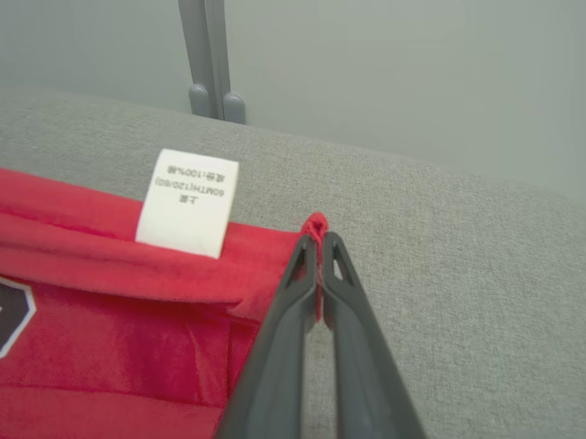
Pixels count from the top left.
<question>Find the distance between pixel x=376, y=172 and the camera.
A. 17.8 inches
B. 3.7 inches
C. 6.3 inches
D. 10.6 inches</question>
<answer>D</answer>
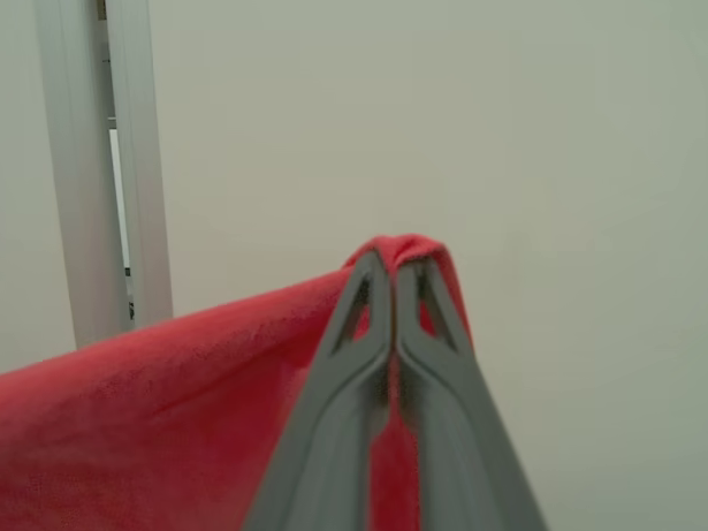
<question>Find the distance between pixel x=288, y=229 and the camera.
A. 25.2 inches
B. 16.4 inches</question>
<answer>B</answer>
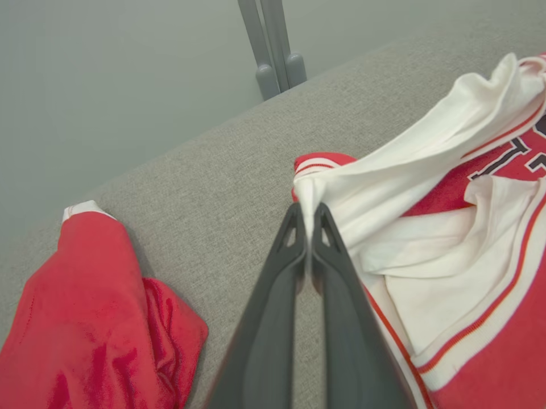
<question>Find the distance between the grey metal post at x=276, y=46 and the camera.
A. 21.8 inches
B. 10.3 inches</question>
<answer>A</answer>
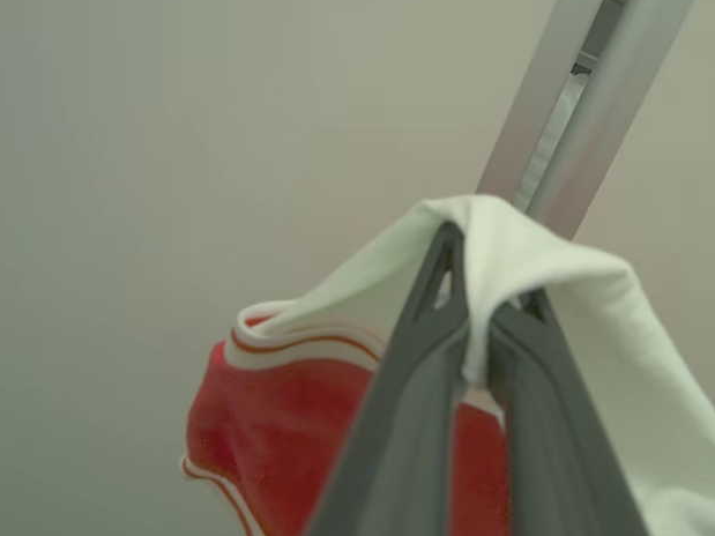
<question>Find the distance between pixel x=602, y=83 and the camera.
A. 5.1 inches
B. 8.3 inches
C. 13.4 inches</question>
<answer>C</answer>
